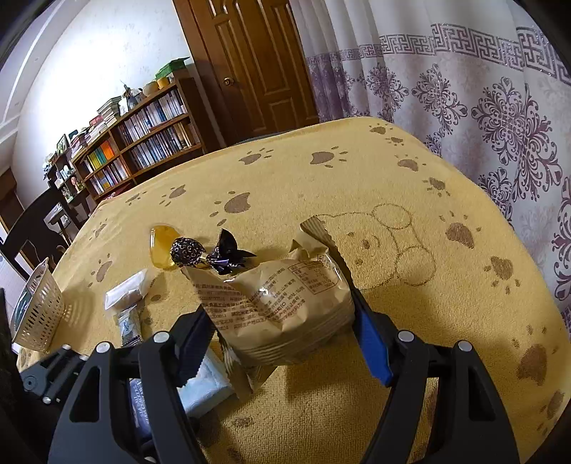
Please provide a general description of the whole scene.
A black gripper is positioned over a table with a yellowish, spotted surface, with a crinkled tan packet at its fingers and several other small items nearby. In the background, there are a wooden shelving unit, a brown door and a pale curtain with a dark ornamental pattern.
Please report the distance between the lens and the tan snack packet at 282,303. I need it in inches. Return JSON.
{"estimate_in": 3.6}
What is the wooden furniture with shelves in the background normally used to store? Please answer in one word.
Books
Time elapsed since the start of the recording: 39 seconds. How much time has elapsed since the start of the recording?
39 seconds
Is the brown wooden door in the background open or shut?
It appears shut.
